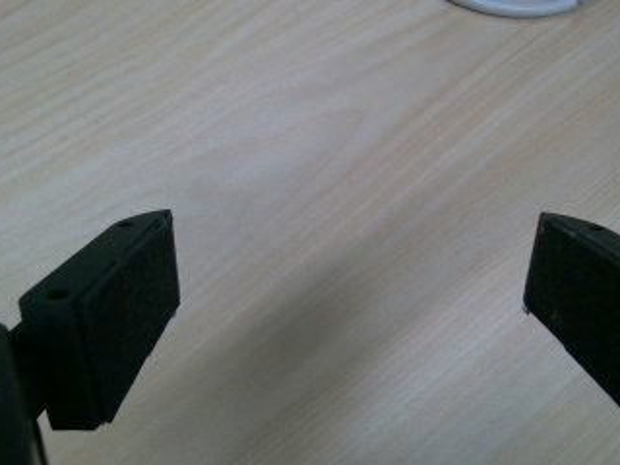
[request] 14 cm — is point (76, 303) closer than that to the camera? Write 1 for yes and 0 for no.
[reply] 1
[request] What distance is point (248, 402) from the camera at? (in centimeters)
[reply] 14.4
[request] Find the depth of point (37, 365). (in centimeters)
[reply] 6.8
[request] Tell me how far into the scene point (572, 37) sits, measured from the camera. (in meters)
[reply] 0.184
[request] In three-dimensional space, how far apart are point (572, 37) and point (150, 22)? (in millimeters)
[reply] 184
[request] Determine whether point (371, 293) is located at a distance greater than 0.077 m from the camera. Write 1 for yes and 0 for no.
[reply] 1
